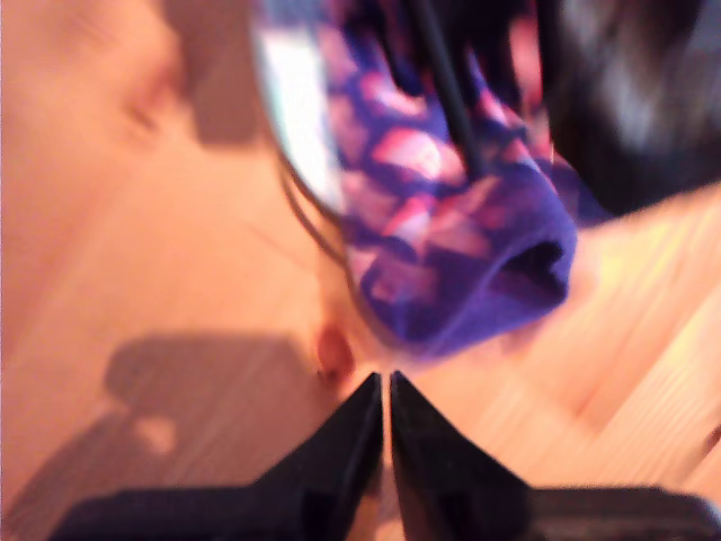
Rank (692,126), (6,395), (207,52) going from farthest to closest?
(6,395)
(207,52)
(692,126)

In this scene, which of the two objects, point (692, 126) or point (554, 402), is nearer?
point (692, 126)

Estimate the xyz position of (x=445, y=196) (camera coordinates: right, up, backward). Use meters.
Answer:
(0.029, 0.034, -0.206)

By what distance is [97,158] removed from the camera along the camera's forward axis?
218mm

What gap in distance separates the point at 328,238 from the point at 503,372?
96 mm

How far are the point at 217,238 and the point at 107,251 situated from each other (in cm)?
4.9

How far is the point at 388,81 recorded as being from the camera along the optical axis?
7.93 inches

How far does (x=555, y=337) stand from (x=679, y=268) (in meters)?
0.058

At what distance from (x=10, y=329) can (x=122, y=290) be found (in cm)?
5.6

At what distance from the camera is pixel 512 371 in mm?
223

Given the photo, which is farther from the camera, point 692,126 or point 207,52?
point 207,52

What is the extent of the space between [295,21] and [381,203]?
0.078m

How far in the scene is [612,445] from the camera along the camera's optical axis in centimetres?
22.6

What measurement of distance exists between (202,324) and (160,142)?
0.261 feet

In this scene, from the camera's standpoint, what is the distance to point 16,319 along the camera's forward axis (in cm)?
23.0

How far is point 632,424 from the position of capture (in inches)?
8.83

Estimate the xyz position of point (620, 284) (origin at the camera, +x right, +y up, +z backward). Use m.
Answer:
(0.105, -0.002, -0.217)

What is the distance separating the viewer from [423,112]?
0.202m

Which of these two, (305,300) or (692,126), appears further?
(305,300)

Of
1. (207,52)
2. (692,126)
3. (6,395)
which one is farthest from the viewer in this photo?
(6,395)

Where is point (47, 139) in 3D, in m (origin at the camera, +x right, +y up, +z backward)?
(-0.138, 0.060, -0.218)

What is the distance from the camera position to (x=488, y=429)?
227 mm

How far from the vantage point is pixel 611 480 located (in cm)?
22.8
